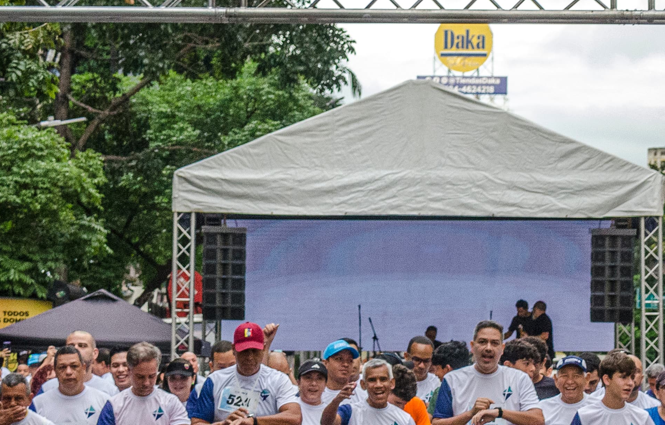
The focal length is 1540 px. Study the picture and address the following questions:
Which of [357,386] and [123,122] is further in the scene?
[123,122]

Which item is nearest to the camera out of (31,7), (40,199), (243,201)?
(31,7)

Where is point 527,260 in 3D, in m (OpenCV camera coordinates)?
(2.64, 0.66, 20.76)

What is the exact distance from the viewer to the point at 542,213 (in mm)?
19601

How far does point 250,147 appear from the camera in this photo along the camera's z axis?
766 inches

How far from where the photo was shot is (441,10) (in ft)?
32.8

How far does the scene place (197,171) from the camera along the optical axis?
763 inches

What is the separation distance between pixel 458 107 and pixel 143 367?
10.8 meters

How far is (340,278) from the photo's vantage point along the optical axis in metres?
20.9

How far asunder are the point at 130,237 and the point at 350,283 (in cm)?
2286

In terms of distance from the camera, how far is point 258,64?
1431 inches

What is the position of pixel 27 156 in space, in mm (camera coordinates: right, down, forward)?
(-6043, -1117, 30945)

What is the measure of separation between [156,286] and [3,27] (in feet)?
101

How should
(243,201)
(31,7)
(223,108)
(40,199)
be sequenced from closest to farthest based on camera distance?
(31,7)
(243,201)
(40,199)
(223,108)

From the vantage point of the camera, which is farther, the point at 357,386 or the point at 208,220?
the point at 208,220

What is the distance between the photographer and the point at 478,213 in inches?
769

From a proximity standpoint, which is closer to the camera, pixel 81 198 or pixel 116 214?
pixel 81 198

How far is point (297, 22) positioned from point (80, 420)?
299 cm

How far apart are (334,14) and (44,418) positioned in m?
3.21

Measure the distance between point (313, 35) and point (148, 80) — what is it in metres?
3.98

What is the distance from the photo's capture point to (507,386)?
9955 mm

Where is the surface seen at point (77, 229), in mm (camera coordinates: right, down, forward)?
(-5377, 355, 32782)

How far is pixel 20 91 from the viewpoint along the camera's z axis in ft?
55.2
